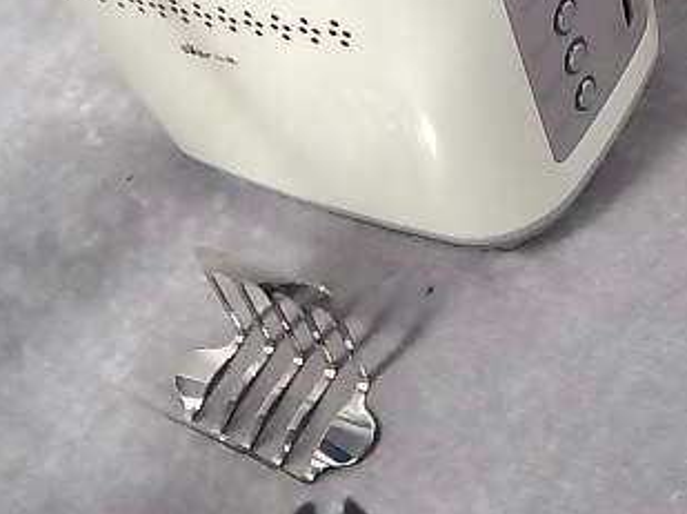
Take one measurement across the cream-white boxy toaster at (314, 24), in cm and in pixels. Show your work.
Real size ≈ 24.8 cm
Edge pixels: (85, 24), (654, 24)
Size in pixels = 654 - 85 = 569 px
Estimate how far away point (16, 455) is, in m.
0.502
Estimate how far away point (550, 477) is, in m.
0.390
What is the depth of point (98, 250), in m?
0.555
